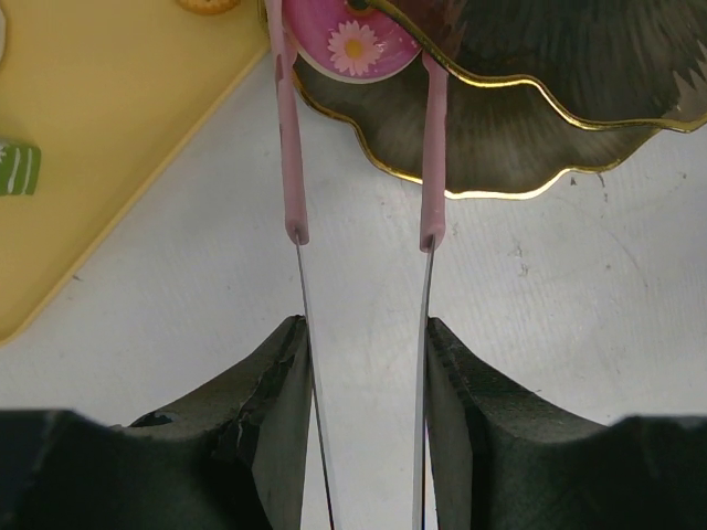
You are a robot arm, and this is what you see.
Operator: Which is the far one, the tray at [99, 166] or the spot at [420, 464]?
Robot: spot at [420, 464]
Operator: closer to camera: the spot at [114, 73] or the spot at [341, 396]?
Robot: spot at [114, 73]
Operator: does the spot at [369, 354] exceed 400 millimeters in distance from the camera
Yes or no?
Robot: No.
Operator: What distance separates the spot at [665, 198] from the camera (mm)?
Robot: 292
